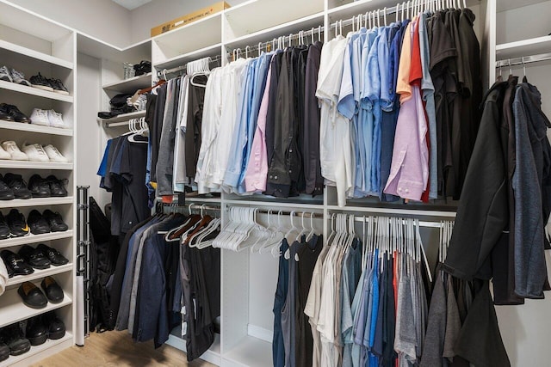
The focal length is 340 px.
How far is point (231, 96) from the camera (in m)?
1.564
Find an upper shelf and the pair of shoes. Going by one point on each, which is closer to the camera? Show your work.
Upper shelf: at (130, 84), depth ≈ 237.0 cm
Pair of shoes: at (39, 295), depth ≈ 183.9 cm
Depths: 183.9 < 237.0
Closer: pair of shoes
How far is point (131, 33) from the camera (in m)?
2.644
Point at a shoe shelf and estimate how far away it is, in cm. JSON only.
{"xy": [40, 274], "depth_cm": 181.0}
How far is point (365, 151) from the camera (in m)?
1.322
